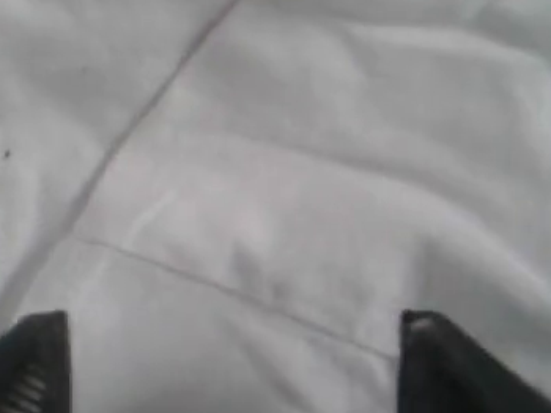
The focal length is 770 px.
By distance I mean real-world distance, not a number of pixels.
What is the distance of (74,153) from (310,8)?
5.5cm

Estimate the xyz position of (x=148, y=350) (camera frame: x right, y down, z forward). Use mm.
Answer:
(-25, 29, 155)

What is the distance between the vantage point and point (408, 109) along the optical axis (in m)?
0.155

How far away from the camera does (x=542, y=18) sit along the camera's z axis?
0.147m

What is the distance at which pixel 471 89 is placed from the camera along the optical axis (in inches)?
6.01

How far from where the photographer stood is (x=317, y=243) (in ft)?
0.503

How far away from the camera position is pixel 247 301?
15.3 centimetres

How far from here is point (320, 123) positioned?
0.517 feet

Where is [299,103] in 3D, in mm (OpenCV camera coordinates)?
(5, -21, 156)

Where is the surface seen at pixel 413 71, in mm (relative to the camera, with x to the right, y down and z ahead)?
(27, -26, 152)

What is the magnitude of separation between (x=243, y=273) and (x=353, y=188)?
2.8 cm

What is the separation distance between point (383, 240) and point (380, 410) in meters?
0.032

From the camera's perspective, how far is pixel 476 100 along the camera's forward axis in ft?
0.502

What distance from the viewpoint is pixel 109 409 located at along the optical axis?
0.511 ft

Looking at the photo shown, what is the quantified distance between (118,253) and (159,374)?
2.5 cm

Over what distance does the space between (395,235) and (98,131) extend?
0.204 ft

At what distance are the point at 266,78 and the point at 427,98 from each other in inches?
1.25

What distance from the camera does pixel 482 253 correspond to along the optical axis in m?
0.151
